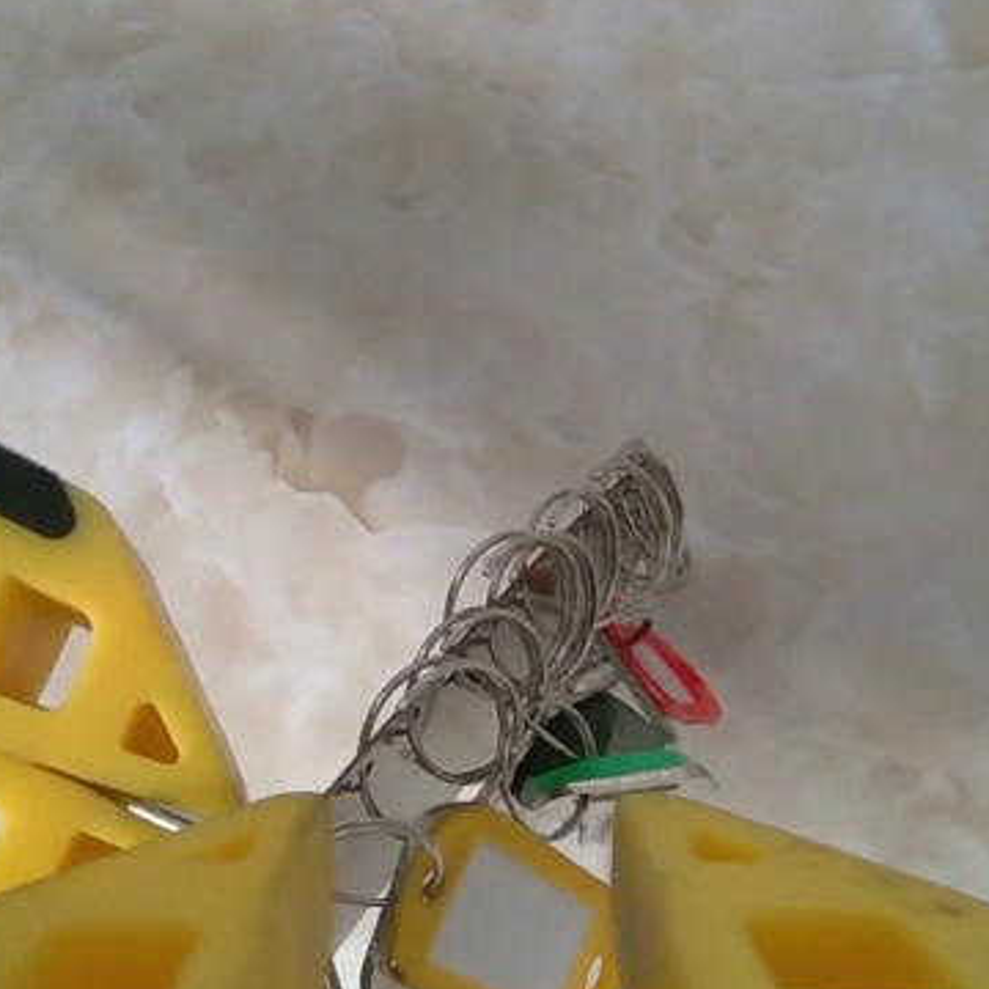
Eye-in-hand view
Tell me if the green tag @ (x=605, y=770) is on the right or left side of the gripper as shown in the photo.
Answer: right
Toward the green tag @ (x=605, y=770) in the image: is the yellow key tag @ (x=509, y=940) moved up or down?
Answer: up
